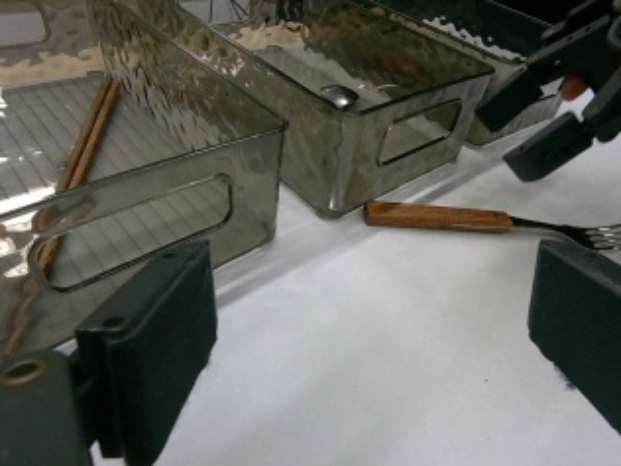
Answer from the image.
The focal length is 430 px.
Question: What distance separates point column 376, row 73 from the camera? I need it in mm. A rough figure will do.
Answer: 401 millimetres

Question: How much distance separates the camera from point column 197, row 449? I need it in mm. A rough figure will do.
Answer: 166 millimetres

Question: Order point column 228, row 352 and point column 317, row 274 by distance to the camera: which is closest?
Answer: Point column 228, row 352

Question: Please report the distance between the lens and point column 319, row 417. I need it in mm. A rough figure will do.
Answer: 180 millimetres

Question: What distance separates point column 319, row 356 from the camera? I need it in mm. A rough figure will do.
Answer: 201 millimetres

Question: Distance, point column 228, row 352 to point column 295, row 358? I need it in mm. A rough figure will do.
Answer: 31 millimetres

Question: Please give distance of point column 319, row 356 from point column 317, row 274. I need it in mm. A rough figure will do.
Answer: 52 millimetres

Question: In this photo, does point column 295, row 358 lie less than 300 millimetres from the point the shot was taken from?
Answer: Yes

